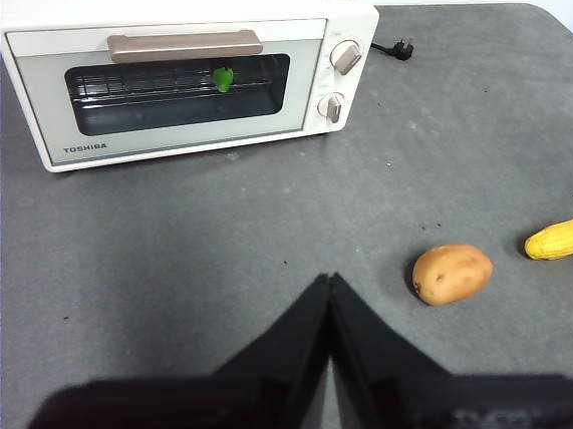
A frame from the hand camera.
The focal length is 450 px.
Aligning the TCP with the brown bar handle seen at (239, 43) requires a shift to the left.
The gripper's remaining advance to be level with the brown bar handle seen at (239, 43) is 34 cm.
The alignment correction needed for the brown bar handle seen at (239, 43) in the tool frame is 8 cm to the left and 6 cm up.
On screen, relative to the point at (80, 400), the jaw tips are higher.
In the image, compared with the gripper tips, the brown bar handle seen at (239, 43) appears higher.
